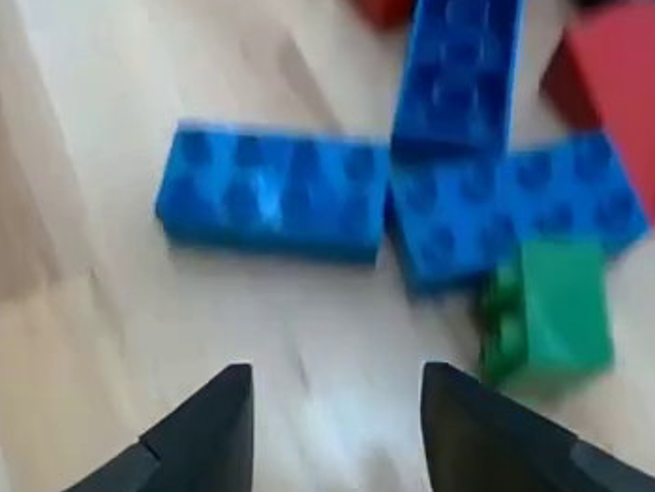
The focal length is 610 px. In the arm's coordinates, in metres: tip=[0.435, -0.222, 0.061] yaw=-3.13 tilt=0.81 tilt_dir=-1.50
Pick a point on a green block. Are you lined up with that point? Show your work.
Green block: pixel (545, 344)
Going straight down, the gripper lands at: (330, 450)
Error right in the image ~ 0.048 m
Error up in the image ~ 0.017 m
Image right, in the arm's axes = (cos(yaw), sin(yaw)) = (cos(-3.13), sin(-3.13)) = (-1.000, -0.012)
Image up, in the arm's axes = (-sin(yaw), cos(yaw)) = (0.012, -1.000)
Move = error right * image right + error up * image up = 0.048 * (-1.000, -0.012) + 0.017 * (0.012, -1.000) = (-0.048, -0.018) m
Target = tip + move = (0.435, -0.222) + (-0.048, -0.018) = (0.387, -0.240) m
Length of the move = sqrt((-0.048)**2 + (-0.018)**2) = 0.051 m
Lined up (within 0.02 m)? 0.051 >= 0.02, so no
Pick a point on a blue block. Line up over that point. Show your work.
Blue block: pixel (475, 203)
Going straight down, the gripper lands at: (330, 450)
Error right in the image ~ 0.040 m
Error up in the image ~ 0.060 m
Image right, in the arm's axes = (cos(yaw), sin(yaw)) = (cos(-3.13), sin(-3.13)) = (-1.000, -0.012)
Image up, in the arm's axes = (-sin(yaw), cos(yaw)) = (0.012, -1.000)
Move = error right * image right + error up * image up = 0.040 * (-1.000, -0.012) + 0.060 * (0.012, -1.000) = (-0.039, -0.060) m
Target = tip + move = (0.435, -0.222) + (-0.039, -0.060) = (0.396, -0.282) m
Length of the move = sqrt((-0.039)**2 + (-0.060)**2) = 0.072 m
Lined up before moving (within 0.02 m)? 0.072 >= 0.02, so no
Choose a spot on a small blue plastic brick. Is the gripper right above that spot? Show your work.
Small blue plastic brick: pixel (265, 192)
Going straight down, the gripper lands at: (330, 450)
Error right in the image ~ -0.016 m
Error up in the image ~ 0.066 m
Image right, in the arm's axes = (cos(yaw), sin(yaw)) = (cos(-3.13), sin(-3.13)) = (-1.000, -0.012)
Image up, in the arm's axes = (-sin(yaw), cos(yaw)) = (0.012, -1.000)
Move = error right * image right + error up * image up = -0.016 * (-1.000, -0.012) + 0.066 * (0.012, -1.000) = (0.017, -0.066) m
Target = tip + move = (0.435, -0.222) + (0.017, -0.066) = (0.452, -0.288) m
Length of the move = sqrt(0.017**2 + (-0.066)**2) = 0.068 m
Lined up (within 0.02 m)? 0.068 >= 0.02, so no
